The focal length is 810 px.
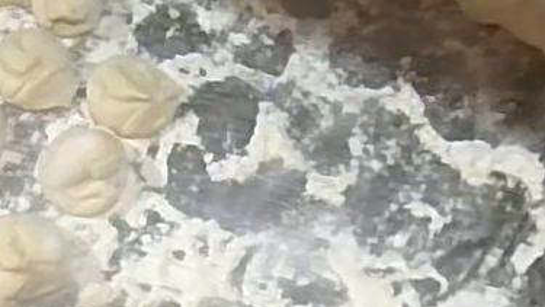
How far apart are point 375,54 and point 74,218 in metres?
0.23

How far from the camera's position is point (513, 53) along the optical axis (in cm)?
56.9

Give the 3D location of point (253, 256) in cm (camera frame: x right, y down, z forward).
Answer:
(-1.3, 6.3, 51.0)

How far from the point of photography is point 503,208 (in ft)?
1.79

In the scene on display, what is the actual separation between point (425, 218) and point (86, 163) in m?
0.21

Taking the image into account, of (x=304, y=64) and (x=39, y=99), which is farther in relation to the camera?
(x=304, y=64)

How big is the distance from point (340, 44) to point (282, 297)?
0.579 ft

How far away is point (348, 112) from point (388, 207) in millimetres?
66

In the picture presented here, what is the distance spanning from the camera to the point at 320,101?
1.803ft

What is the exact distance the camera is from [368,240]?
1.720ft

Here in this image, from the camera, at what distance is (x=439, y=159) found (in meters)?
0.55

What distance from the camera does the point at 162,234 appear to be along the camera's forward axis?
0.50 m

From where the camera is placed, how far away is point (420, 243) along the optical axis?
1.739 feet

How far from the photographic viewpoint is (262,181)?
1.729 feet

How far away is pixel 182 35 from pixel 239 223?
135mm

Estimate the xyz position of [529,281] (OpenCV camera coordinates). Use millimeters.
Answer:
(153, 77, 532)

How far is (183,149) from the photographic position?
0.52 metres

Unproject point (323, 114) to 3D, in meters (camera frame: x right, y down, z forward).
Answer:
(0.032, -0.026, 0.547)

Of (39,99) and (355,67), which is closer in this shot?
(39,99)

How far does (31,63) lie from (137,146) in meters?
0.09
